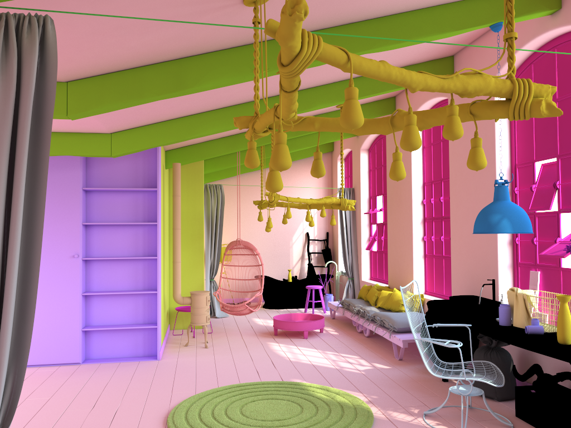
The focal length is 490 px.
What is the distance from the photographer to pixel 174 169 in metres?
7.58

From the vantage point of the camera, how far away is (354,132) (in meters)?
3.19

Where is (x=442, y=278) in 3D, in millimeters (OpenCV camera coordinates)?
(2391, 894, 7532)

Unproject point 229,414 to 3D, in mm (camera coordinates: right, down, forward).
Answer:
(-514, 1791, 4534)

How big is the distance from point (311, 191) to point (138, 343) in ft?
22.7

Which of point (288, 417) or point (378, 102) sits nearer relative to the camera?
point (288, 417)

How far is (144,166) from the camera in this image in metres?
7.00

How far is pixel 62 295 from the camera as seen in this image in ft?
21.4

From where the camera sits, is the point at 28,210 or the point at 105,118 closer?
the point at 28,210

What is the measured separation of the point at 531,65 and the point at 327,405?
4.27m

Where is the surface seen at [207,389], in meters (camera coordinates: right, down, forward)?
(-0.86, 1.87, 5.44)

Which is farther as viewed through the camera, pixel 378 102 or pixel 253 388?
pixel 378 102

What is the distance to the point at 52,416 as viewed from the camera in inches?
184

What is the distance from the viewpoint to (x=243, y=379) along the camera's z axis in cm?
583

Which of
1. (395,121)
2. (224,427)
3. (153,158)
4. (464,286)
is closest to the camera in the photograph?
(395,121)

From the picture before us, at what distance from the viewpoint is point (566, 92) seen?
498 centimetres

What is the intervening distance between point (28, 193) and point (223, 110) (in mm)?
4047

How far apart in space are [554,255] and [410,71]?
3.41m

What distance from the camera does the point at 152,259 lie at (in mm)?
6973

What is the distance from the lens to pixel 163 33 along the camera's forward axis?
3.53 meters

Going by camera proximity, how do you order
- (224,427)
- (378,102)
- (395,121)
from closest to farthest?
(395,121), (224,427), (378,102)

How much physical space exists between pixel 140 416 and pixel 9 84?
136 inches

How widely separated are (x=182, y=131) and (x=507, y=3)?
4.28m
